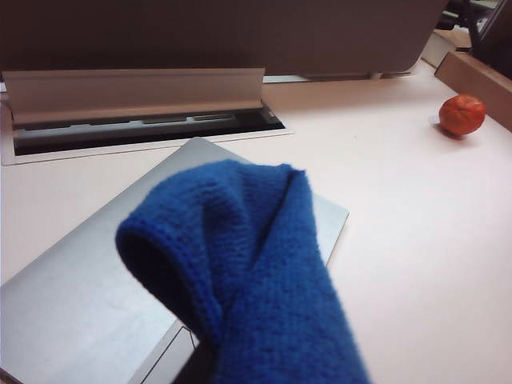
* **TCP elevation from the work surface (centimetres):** 22.0
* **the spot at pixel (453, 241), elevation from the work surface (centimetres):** 0.0
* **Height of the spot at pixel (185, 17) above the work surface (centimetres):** 12.4
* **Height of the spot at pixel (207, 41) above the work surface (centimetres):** 9.0
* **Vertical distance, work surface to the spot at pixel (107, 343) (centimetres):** 2.2
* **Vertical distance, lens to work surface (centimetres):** 31.3
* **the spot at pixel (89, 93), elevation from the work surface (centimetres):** 2.4
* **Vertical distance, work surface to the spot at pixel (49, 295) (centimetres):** 2.3
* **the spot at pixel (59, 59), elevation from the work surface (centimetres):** 6.0
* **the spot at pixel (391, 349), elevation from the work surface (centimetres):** 0.0
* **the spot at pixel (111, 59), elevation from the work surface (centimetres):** 6.0
